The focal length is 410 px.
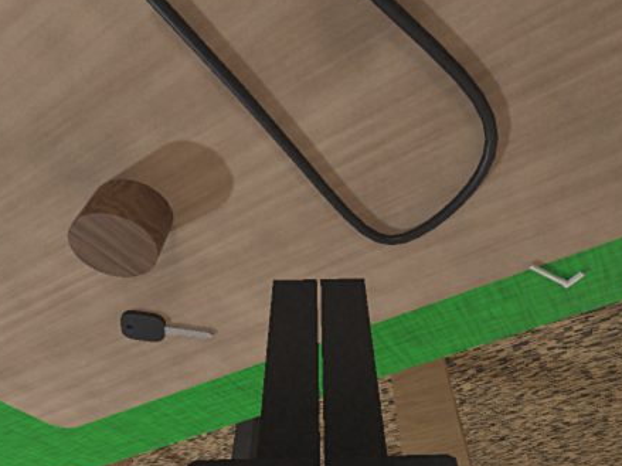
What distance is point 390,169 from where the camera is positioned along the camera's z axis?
0.196 metres

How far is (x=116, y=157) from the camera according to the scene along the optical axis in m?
0.195

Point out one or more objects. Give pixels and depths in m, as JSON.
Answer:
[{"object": "cylinder", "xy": [122, 228], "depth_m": 0.187}, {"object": "hex key", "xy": [557, 278], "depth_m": 0.239}]

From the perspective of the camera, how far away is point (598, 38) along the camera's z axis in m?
0.157

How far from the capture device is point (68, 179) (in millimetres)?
203

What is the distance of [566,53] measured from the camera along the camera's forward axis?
0.161 metres

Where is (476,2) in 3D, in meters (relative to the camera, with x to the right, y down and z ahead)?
(0.061, -0.085, 0.150)

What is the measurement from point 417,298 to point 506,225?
0.227ft

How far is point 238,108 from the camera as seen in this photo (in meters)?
0.178

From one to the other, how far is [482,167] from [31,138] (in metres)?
0.205

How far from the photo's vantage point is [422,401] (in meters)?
1.377

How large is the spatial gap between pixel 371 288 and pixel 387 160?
0.088 meters

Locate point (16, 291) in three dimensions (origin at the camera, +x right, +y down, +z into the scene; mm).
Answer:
(-178, 35, 255)

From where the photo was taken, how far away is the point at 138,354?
297 mm
